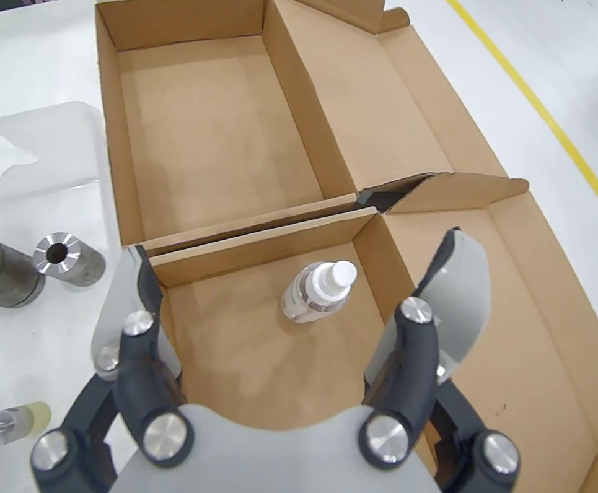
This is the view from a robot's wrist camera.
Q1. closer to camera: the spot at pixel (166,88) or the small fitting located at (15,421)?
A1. the small fitting located at (15,421)

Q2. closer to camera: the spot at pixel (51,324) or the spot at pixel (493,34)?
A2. the spot at pixel (51,324)

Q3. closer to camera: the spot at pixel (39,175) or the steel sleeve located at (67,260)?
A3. the steel sleeve located at (67,260)

